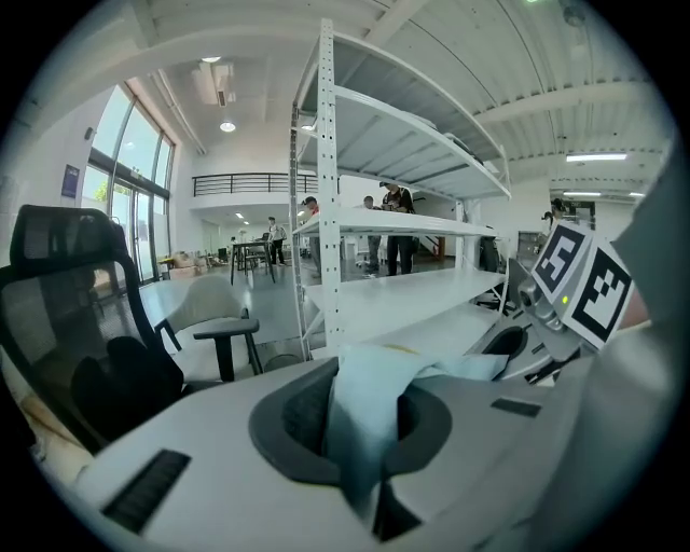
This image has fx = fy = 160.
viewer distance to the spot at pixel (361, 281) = 111 centimetres
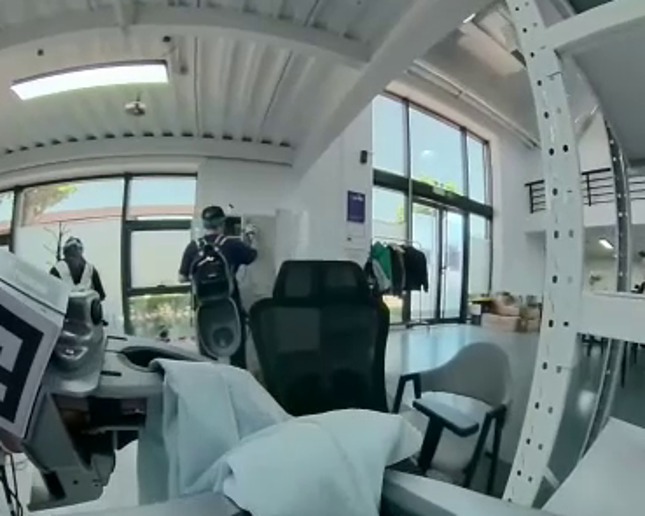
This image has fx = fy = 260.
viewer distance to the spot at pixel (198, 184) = 312 centimetres
